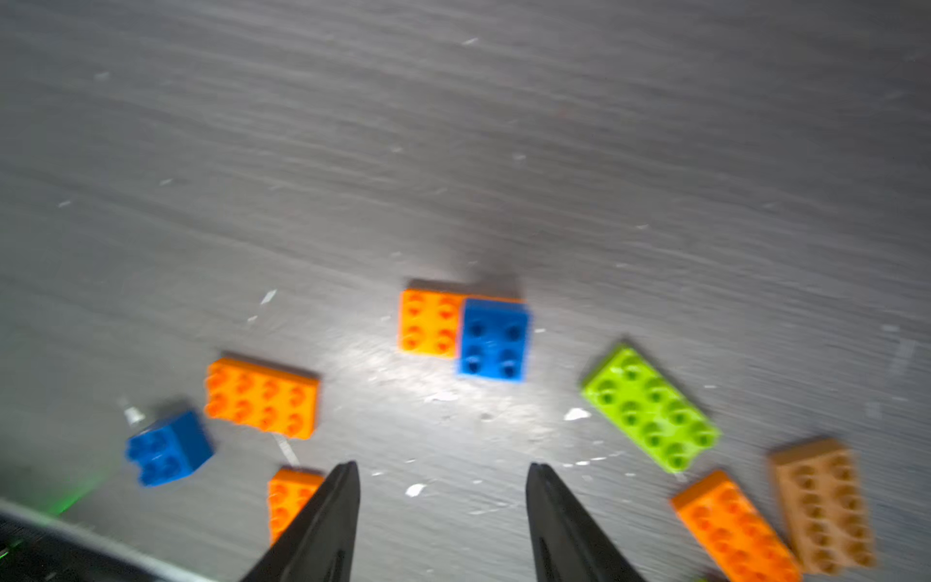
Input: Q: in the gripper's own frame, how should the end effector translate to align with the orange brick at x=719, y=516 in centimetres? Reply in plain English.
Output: To line the gripper up with the orange brick at x=719, y=516, it should move 14 cm to the right and 9 cm down.
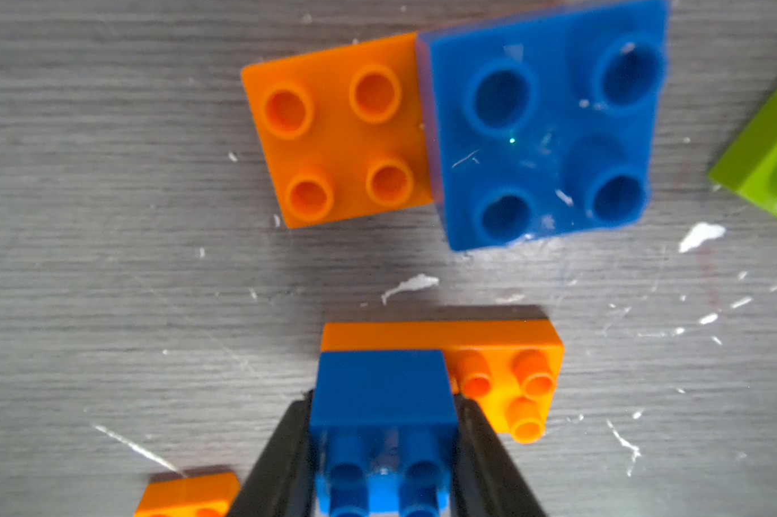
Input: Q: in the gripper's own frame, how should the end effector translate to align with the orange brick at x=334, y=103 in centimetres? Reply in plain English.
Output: To line the gripper up with the orange brick at x=334, y=103, it should move 1 cm to the left and 7 cm up.
